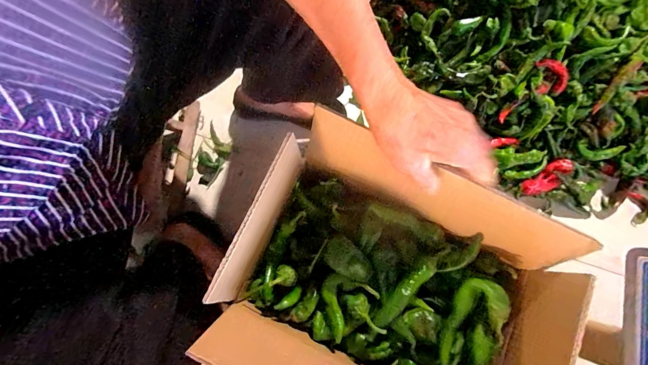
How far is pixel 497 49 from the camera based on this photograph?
0.593m

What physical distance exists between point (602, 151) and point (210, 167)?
2.582 ft

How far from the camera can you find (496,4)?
0.591m

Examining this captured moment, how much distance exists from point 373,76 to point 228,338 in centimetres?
26.2

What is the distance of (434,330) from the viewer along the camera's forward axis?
351 mm

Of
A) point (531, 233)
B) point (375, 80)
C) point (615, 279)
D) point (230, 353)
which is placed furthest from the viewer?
point (615, 279)

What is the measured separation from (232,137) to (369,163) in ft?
1.434

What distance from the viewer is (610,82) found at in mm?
589

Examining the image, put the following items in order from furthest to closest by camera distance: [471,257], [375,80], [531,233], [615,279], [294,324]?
[615,279] → [294,324] → [471,257] → [531,233] → [375,80]

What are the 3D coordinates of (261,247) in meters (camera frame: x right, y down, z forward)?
(-0.075, 0.078, 0.398)

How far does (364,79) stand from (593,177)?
69.1 cm

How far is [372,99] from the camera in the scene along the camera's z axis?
25.9 centimetres

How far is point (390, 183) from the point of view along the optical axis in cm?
35.6

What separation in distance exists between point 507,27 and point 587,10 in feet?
0.457

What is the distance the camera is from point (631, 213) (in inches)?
26.22

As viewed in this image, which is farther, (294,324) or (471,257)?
(294,324)

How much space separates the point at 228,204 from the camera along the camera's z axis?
677 millimetres

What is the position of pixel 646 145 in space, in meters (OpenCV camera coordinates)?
(0.623, -0.071, 0.617)

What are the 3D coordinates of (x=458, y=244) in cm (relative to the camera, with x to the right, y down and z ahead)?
(15.5, 7.2, 37.7)

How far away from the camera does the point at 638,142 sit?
2.045 feet

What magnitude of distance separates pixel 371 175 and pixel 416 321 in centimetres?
16.6

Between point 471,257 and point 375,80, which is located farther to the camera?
point 471,257

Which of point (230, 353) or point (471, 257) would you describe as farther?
point (471, 257)
